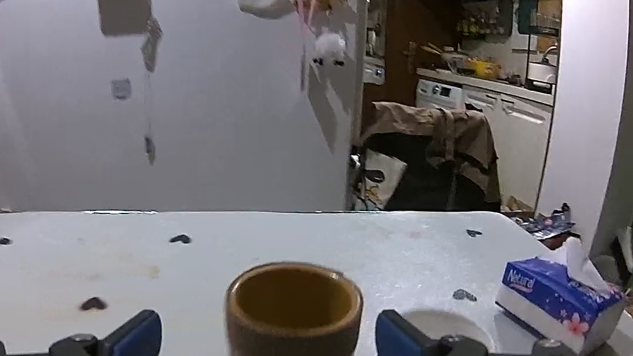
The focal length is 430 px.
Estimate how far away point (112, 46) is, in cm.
105.6
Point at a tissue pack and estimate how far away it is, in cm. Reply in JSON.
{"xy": [539, 292], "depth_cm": 33.8}
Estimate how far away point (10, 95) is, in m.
1.069
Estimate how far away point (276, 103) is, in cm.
115.2
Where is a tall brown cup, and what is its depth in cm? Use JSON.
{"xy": [293, 316], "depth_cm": 24.1}
